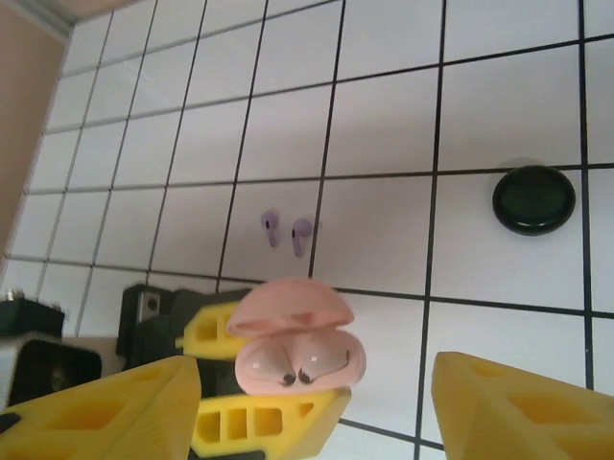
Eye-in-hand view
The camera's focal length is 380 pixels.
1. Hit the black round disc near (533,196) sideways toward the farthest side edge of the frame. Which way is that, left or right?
Left.
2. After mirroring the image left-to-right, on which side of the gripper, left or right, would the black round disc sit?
Left.
